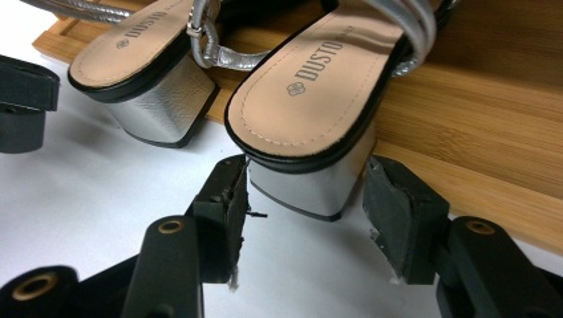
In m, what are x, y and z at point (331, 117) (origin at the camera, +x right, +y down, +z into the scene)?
(0.018, -0.015, 0.102)

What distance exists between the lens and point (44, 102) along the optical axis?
15.9 centimetres

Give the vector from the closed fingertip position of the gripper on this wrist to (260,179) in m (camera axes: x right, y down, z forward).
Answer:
(-0.018, 0.003, 0.020)

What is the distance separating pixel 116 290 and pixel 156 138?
0.122 metres

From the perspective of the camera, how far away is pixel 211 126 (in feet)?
0.618

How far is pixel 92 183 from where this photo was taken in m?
0.189

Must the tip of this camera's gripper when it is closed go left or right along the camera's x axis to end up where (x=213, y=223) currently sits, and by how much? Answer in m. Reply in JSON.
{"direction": "left", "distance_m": 0.026}

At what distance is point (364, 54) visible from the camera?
0.117m

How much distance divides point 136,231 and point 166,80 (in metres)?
0.088

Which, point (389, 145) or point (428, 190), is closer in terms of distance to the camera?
point (428, 190)

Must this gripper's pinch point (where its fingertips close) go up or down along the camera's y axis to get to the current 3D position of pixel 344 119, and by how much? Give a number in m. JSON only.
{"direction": "up", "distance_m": 0.020}

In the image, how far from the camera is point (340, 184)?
0.313ft

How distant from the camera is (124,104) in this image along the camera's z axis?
0.145m

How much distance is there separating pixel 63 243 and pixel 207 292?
101 millimetres

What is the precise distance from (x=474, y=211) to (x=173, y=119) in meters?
0.156

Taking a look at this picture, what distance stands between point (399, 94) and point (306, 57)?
2.84 inches

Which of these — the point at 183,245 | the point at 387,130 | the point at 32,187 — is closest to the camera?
the point at 183,245

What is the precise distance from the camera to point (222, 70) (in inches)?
7.88

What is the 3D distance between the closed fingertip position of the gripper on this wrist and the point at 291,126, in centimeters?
2.1

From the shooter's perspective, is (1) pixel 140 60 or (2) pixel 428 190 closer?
(2) pixel 428 190

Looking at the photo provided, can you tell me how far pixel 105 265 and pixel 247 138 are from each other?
0.406 ft

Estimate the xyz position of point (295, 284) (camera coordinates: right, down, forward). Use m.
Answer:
(0.007, 0.059, 0.136)

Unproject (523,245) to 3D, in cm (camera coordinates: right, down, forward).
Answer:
(10.5, 3.8, 12.4)

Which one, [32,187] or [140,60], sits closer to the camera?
[140,60]

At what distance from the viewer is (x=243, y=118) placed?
10.7 centimetres

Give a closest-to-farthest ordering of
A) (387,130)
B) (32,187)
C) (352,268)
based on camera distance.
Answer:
(352,268) < (387,130) < (32,187)

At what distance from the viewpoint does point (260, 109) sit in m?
0.108
